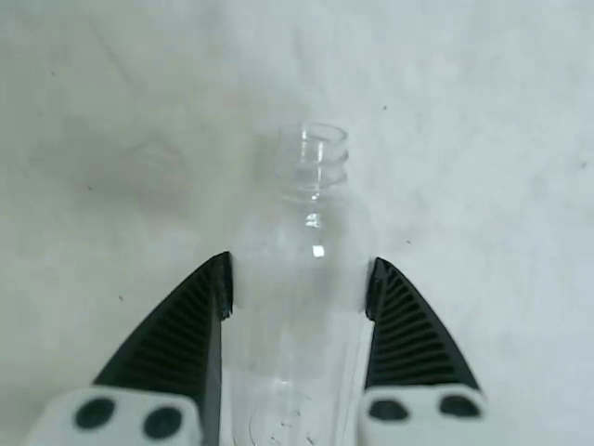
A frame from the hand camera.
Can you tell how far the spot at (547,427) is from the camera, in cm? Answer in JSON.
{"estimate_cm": 19.4}
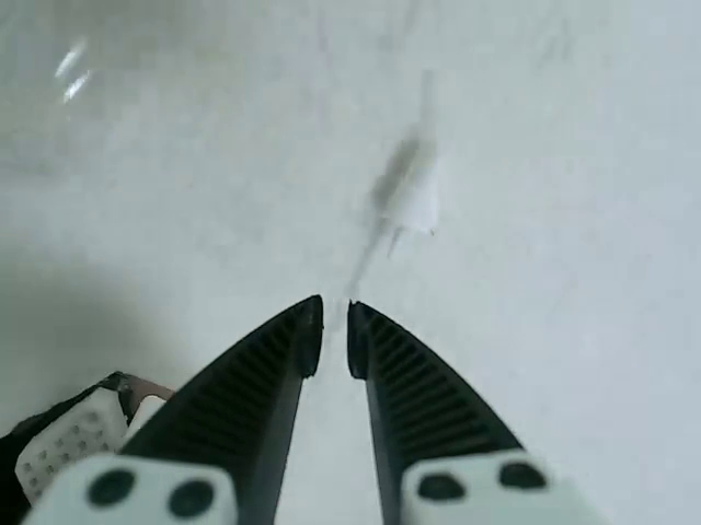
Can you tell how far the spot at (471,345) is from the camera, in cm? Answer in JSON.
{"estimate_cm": 26.3}
